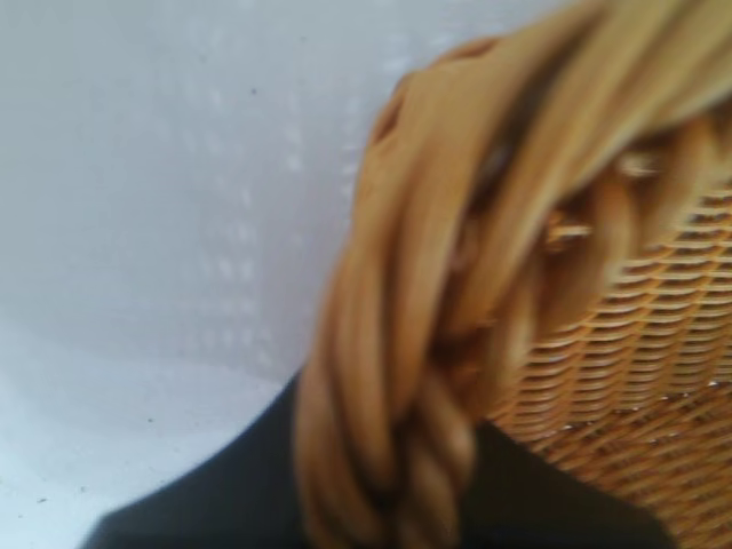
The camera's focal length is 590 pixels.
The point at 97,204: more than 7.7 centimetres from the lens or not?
yes
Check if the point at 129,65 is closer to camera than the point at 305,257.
yes
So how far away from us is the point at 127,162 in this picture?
13 centimetres
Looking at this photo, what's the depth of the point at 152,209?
14 centimetres
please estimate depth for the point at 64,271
14 centimetres
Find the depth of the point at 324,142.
14 centimetres
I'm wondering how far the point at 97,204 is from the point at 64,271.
2 centimetres
